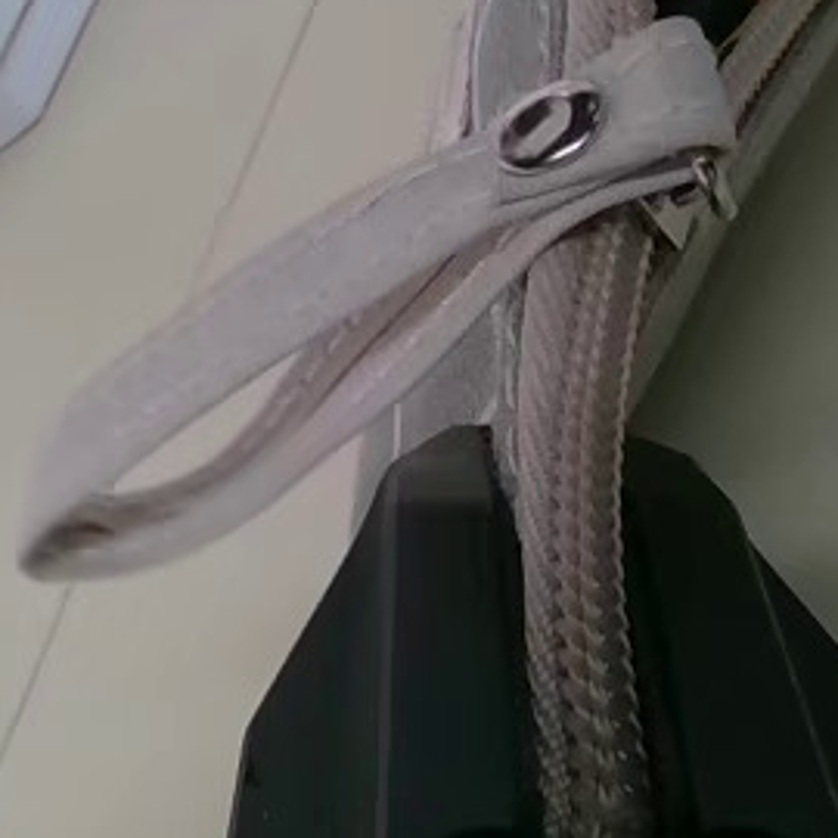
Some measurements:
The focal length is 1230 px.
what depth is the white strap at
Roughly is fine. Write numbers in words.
Nine centimetres.
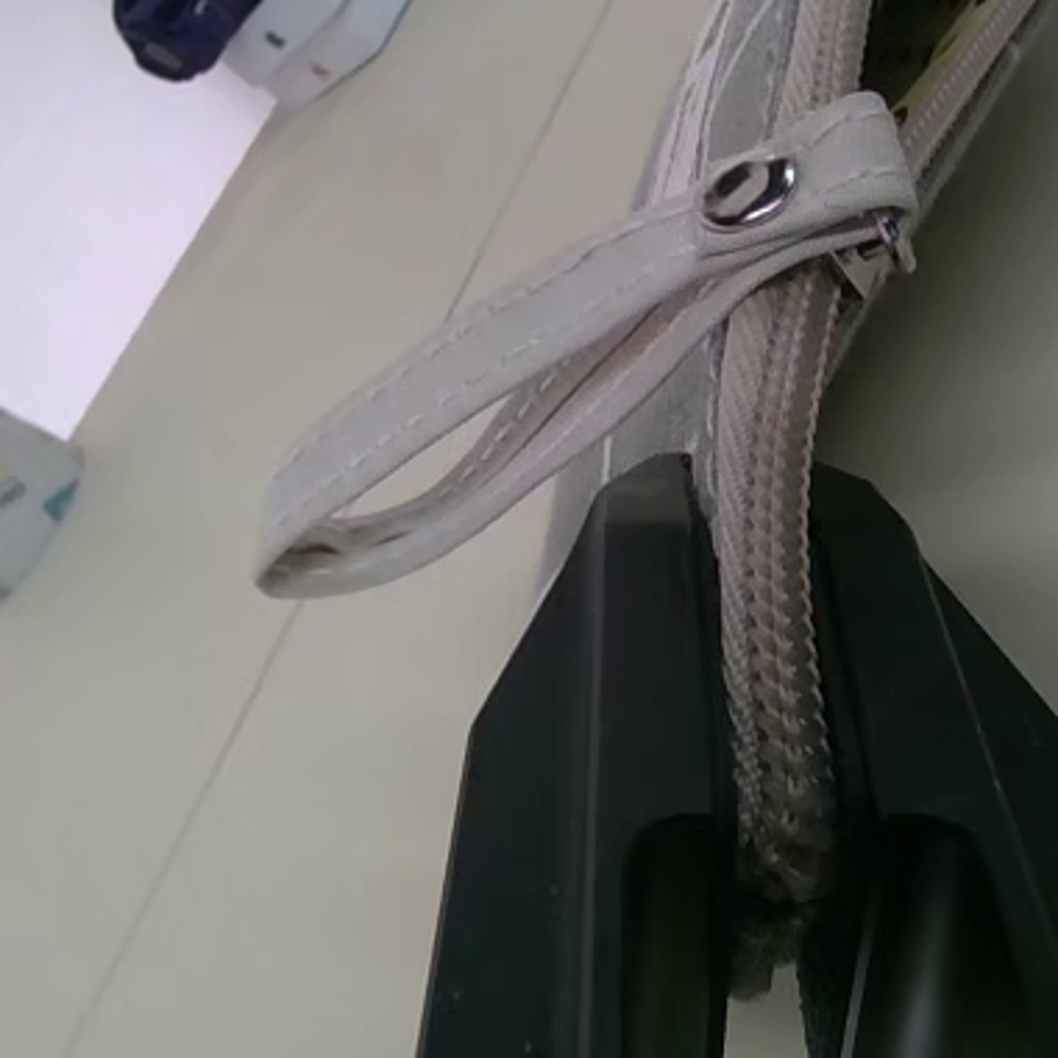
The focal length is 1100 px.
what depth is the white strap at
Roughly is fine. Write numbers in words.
Eight centimetres.
